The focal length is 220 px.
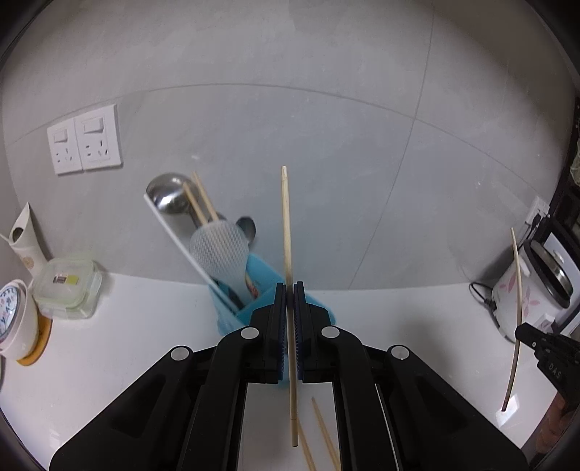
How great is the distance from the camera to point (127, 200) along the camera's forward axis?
0.902 ft

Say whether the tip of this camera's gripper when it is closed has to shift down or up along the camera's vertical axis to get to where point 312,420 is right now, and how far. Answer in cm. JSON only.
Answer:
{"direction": "down", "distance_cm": 22.5}

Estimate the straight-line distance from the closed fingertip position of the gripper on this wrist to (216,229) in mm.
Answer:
137

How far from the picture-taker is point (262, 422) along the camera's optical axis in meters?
0.230

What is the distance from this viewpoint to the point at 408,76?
19.0 centimetres

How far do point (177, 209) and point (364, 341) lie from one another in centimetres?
35.8

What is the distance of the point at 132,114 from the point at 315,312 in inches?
11.82

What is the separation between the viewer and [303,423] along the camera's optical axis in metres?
0.233

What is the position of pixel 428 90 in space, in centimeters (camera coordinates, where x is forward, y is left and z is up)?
(19.8, -18.3, 19.2)

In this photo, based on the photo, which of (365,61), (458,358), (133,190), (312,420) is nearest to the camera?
(365,61)

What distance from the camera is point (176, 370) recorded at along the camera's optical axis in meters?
0.053

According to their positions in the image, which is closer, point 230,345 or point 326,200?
point 230,345

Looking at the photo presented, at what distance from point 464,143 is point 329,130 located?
0.737ft

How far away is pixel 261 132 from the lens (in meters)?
0.238

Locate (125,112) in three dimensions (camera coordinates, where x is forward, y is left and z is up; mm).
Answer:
(195, 206, 160)

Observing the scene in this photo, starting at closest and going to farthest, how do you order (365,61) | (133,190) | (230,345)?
1. (230,345)
2. (365,61)
3. (133,190)

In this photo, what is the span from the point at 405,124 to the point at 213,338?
1.388 feet

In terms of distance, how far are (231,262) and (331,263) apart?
0.194 metres

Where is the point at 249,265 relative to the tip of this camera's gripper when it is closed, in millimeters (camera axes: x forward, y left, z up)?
(171, 52, -2)

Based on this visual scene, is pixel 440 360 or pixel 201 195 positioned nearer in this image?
pixel 201 195

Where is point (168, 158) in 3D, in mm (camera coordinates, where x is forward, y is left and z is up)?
(246, 154, 102)

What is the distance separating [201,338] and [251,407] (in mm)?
137

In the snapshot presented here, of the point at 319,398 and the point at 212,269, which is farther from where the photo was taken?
the point at 319,398

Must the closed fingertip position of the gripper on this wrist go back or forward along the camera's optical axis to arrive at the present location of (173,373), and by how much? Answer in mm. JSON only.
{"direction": "back", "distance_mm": 79}

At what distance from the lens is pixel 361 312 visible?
0.401 m

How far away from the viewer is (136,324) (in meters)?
0.309

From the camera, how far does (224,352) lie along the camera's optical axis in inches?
2.44
